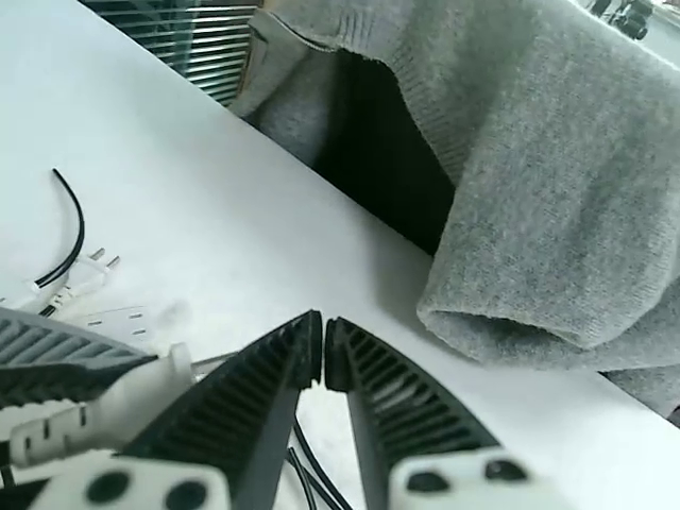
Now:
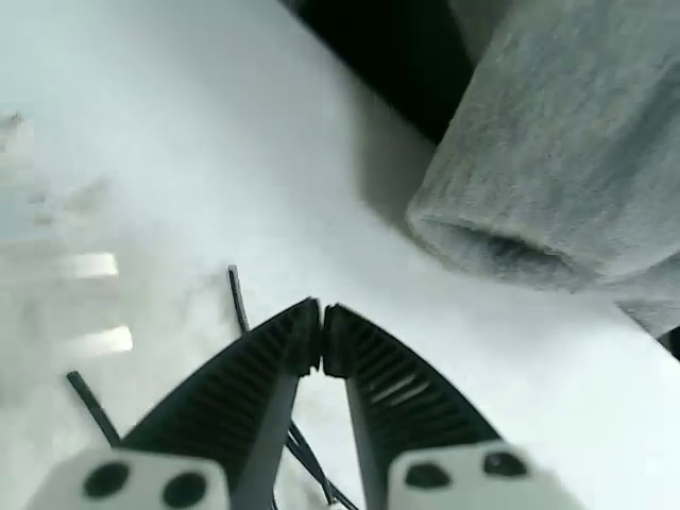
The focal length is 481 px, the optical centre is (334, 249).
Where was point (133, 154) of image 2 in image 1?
[200, 282]
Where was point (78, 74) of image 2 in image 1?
[157, 227]
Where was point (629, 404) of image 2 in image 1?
[644, 475]
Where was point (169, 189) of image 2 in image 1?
[228, 307]
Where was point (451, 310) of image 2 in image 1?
[467, 396]
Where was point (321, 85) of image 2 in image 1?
[338, 220]
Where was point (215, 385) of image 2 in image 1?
on the gripper
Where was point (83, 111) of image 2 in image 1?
[162, 253]
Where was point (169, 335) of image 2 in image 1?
hidden
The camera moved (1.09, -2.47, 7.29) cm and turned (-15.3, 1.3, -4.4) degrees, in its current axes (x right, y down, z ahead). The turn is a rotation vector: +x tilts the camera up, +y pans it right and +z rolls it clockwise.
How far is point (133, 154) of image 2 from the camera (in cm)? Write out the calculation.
Match in image 1: (200, 282)
Lens distortion: small
With the camera's turn undone = (200, 282) rotated by (15.3, -1.3, 4.4) degrees = (188, 141)
Shift in x = 188 - 133 = 55 px
Pixels from centre = 188 - 334 = -146 px
Depth = (focal length * move right - pixels from centre * move ahead) / shift = (481 * 1.09 - (-146) * 7.29) / 55 = (524.29 - (-1064.34)) / 55 = 1588.63 / 55 = 28.9 cm
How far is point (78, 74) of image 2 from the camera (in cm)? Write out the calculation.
Match in image 1: (157, 227)
Lens distortion: small
With the camera's turn undone = (157, 227) rotated by (15.3, -1.3, 4.4) degrees = (142, 78)
Shift in x = 142 - 78 = 64 px
Pixels from centre = 142 - 334 = -192 px
Depth = (focal length * move right - pixels from centre * move ahead) / shift = (481 * 1.09 - (-192) * 7.29) / 64 = (524.29 - (-1399.68)) / 64 = 1923.97 / 64 = 30.1 cm
